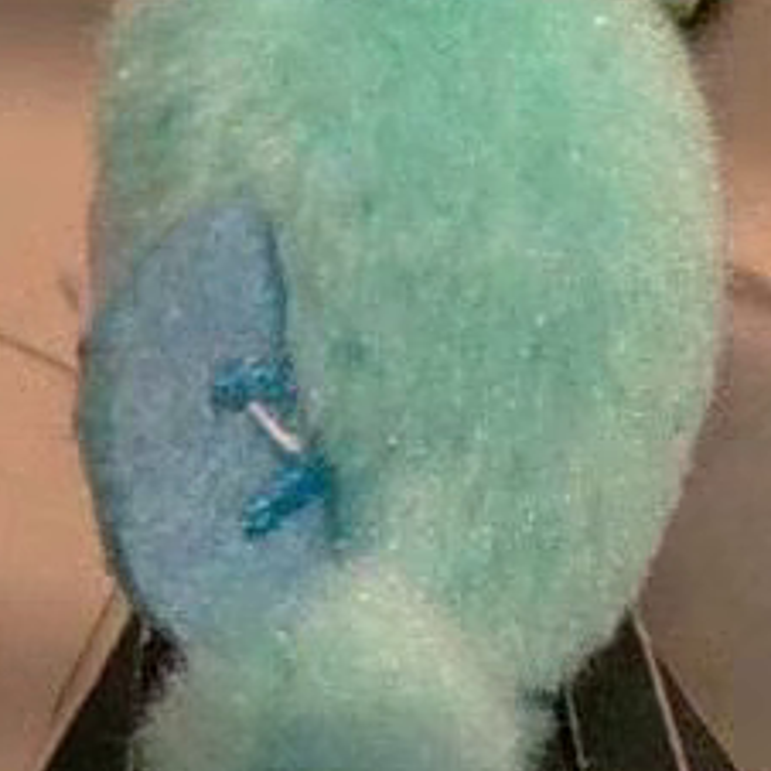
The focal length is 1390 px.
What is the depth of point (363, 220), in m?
0.07
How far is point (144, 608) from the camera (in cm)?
6.7
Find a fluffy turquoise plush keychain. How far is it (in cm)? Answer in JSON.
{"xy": [404, 342], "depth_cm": 6.9}
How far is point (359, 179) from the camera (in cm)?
7.1
